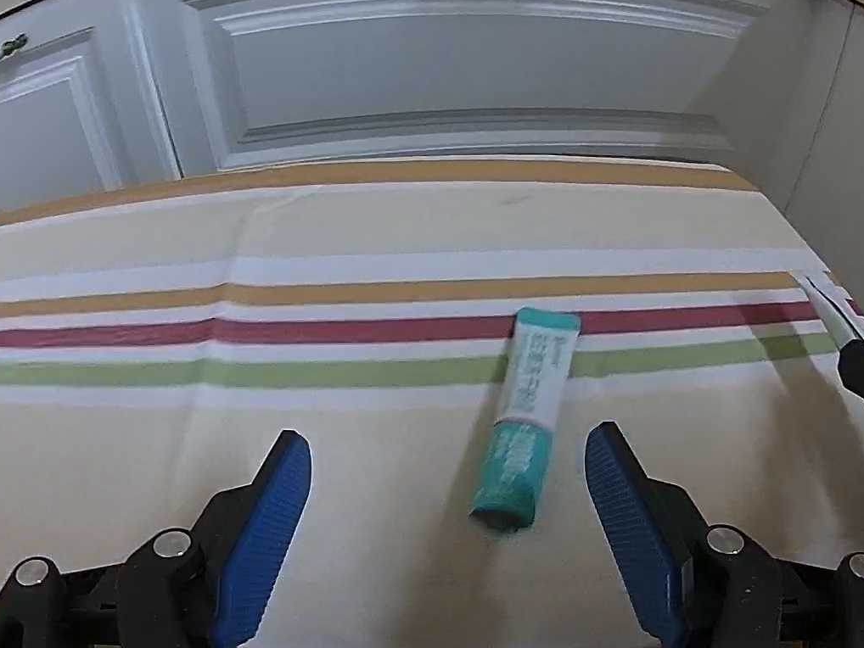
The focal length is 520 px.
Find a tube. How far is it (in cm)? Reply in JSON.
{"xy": [546, 337], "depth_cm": 18.2}
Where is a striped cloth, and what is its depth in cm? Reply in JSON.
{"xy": [55, 380], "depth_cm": 16.5}
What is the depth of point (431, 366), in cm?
17.7
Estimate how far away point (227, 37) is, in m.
0.450
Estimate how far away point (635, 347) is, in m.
0.183
